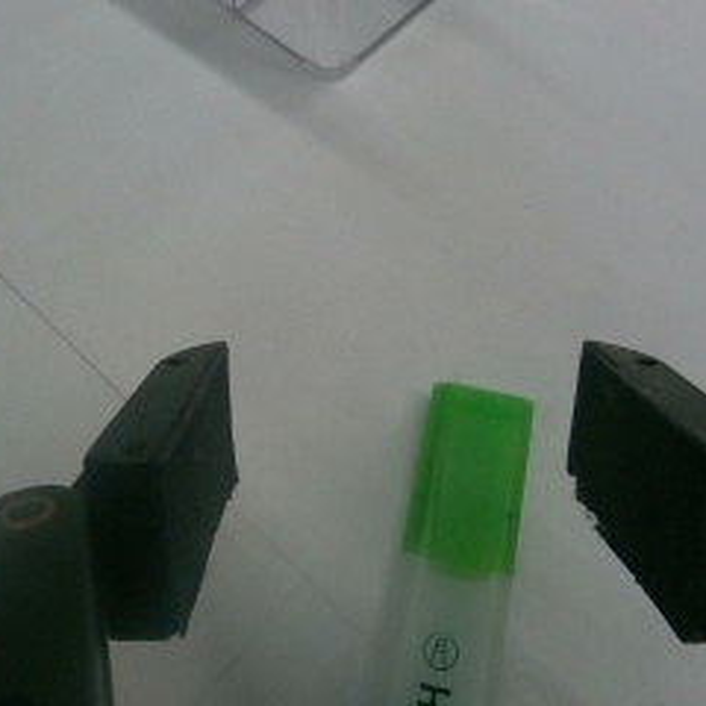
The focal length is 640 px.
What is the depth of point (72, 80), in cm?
19.8
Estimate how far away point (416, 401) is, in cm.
16.0
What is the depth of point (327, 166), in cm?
18.5
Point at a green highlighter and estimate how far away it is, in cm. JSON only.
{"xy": [457, 566], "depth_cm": 13.2}
